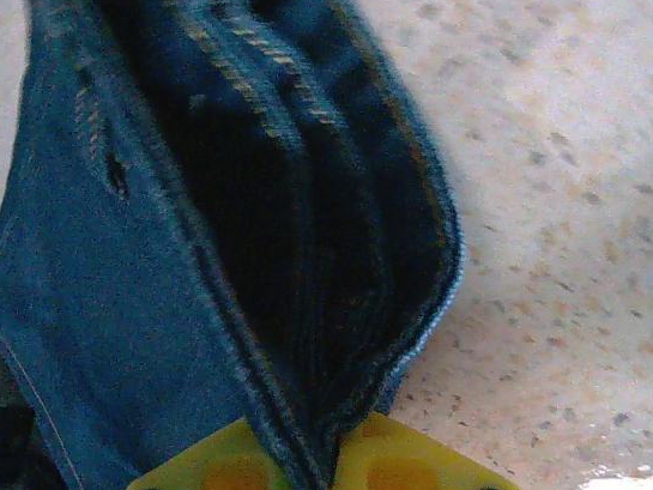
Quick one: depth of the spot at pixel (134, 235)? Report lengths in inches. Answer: Approximately 7 in.
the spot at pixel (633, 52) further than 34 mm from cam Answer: yes
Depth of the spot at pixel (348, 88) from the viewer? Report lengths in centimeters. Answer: Maybe 11 cm.
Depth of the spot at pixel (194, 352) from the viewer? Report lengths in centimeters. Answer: 18 cm or so.
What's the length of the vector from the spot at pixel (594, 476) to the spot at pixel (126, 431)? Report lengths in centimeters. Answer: Roughly 24 cm in a straight line.
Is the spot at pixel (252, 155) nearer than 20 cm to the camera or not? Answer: yes
